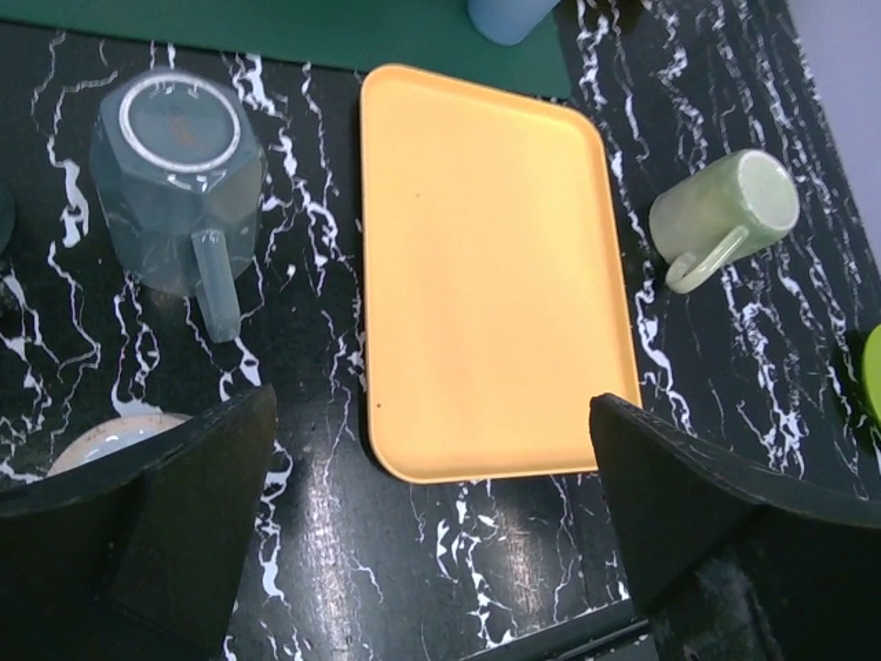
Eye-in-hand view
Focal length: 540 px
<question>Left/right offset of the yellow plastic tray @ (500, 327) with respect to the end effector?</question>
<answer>Right: 0.043 m.</answer>
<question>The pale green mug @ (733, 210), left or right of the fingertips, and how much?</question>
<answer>Right: 0.231 m.</answer>
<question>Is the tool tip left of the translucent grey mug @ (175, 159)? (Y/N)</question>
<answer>N.</answer>
